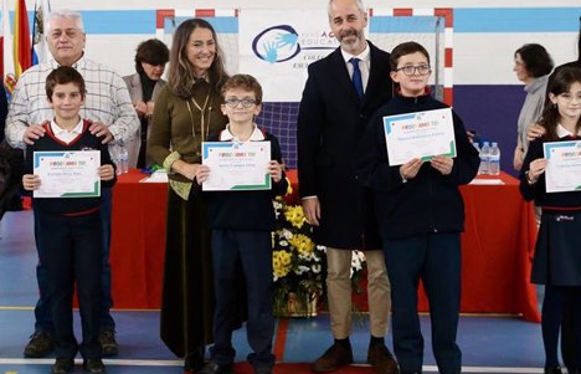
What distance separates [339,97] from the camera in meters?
4.01

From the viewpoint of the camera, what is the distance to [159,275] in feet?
17.7

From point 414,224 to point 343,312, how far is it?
727 mm

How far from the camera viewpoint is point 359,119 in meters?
3.98

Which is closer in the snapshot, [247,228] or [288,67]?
[247,228]

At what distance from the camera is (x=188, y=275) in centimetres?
402

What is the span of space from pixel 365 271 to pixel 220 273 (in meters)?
1.59

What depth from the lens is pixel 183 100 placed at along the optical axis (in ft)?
12.9

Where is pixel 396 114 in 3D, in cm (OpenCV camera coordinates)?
(50, -34, 371)

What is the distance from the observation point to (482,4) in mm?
11010

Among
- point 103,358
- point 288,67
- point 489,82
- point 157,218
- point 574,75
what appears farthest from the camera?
point 489,82

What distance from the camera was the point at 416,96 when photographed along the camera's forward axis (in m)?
3.77

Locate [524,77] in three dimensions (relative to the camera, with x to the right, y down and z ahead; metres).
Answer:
(1.81, -0.85, 6.15)

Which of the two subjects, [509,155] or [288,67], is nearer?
[288,67]

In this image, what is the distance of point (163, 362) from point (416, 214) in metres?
1.66

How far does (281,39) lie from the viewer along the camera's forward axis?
8.70m

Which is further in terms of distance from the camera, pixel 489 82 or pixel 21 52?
pixel 489 82

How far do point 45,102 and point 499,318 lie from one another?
10.5ft

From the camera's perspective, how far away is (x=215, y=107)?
3.94m

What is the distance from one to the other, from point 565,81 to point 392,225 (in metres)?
1.05

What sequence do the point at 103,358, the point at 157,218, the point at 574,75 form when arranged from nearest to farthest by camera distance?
the point at 574,75
the point at 103,358
the point at 157,218

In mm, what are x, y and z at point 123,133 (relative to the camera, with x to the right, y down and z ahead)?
(-919, -294, 4321)

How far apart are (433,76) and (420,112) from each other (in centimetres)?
624
